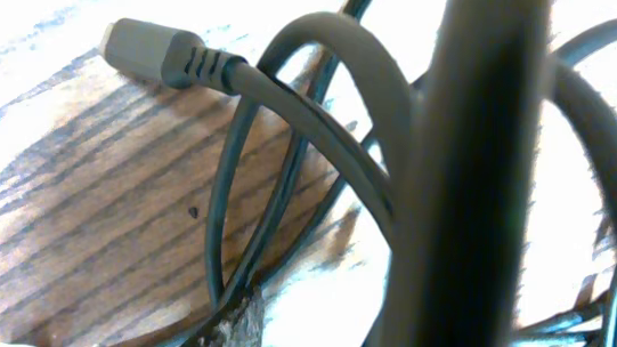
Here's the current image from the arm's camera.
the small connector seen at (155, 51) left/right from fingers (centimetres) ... 3.9 to the left
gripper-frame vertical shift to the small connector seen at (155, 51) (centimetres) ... 6.1 up
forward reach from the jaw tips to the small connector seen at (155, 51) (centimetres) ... 1.4
